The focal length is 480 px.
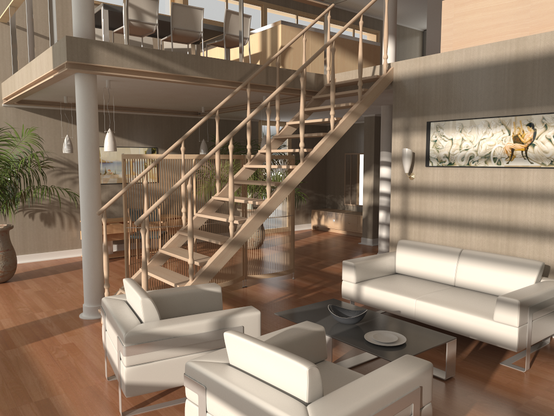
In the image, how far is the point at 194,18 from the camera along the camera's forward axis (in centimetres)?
607

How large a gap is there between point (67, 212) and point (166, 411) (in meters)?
5.59

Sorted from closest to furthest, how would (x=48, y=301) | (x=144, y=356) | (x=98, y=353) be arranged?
(x=144, y=356) → (x=98, y=353) → (x=48, y=301)

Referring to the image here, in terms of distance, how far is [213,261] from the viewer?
4243 mm

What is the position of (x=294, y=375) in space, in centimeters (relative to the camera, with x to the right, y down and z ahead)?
(7, 71, 204)

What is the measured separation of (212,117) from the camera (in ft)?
30.3

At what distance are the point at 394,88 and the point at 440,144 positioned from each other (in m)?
0.91

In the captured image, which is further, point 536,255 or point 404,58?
point 404,58

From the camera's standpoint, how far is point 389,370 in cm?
230

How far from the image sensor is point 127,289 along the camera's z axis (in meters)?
3.33

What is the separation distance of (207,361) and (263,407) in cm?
52

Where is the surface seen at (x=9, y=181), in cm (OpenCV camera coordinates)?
(-342, -34, 614)

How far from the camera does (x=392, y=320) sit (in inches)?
152

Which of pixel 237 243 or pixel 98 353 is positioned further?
pixel 237 243

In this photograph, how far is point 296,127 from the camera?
592 cm

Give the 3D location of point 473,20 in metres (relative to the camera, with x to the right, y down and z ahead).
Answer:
(2.03, -1.93, 4.95)

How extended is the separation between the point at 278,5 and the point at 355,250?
213 inches

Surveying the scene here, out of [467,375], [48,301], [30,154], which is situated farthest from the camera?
[30,154]

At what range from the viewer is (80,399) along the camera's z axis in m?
3.18

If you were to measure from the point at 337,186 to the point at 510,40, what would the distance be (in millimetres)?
6685

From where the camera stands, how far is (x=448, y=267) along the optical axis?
458 cm

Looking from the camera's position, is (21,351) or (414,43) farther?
(414,43)

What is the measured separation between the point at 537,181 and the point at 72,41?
4.42 m
